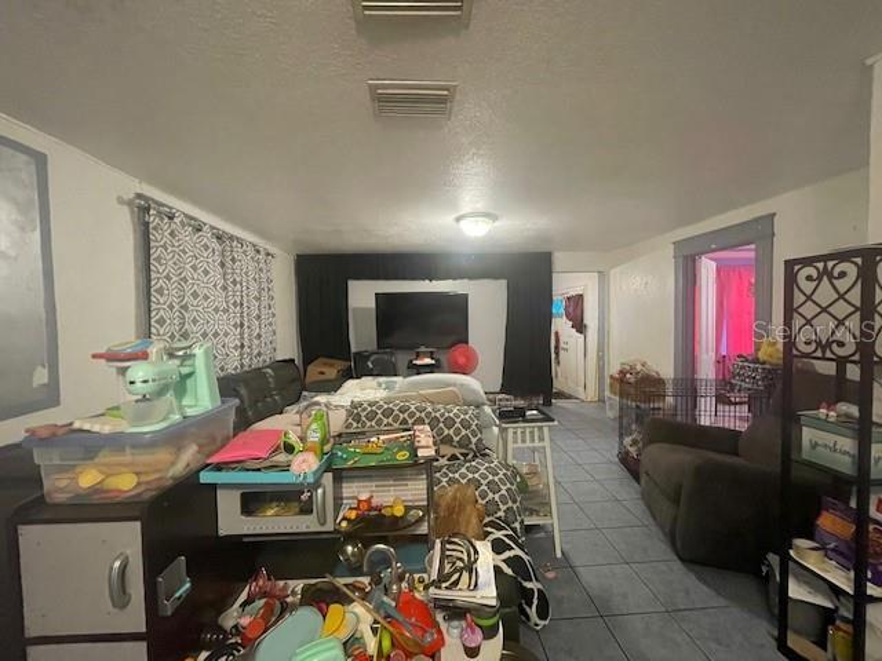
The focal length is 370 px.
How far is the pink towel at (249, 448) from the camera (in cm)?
97.1
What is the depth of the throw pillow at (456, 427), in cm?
189.8
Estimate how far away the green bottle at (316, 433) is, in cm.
99.4
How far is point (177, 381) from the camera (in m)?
0.85
